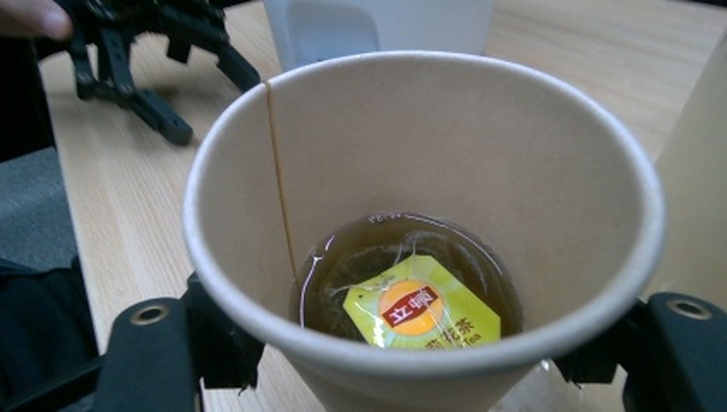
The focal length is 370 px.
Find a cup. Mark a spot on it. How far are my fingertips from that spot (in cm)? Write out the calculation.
Where the fingertips would meet: at (392, 227), depth ≈ 11.2 cm
Cup: at (324, 30), depth ≈ 26.3 cm
Ahead = object depth − fingertip depth = 26.3 − 11.2 = 15.1 cm
Right of the fingertips ≈ -3.6 cm
Down from the fingertips ≈ -13.1 cm
Distance = √(ahead² + right² + down²) = √(15.1² + (-3.6)² + (-13.1)²) = 20.3 cm
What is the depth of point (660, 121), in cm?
24.5
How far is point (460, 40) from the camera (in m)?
0.28
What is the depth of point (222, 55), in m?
0.30
